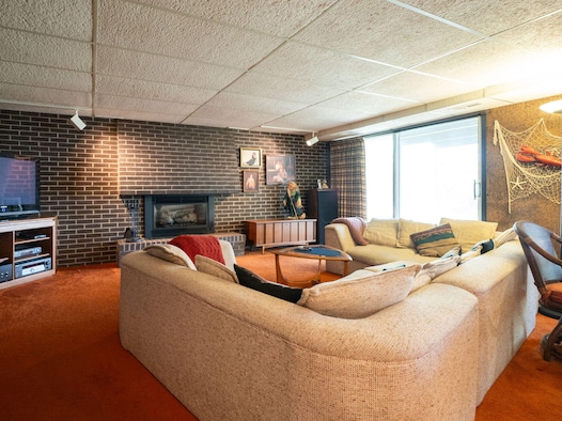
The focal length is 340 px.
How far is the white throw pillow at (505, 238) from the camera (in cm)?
278.7
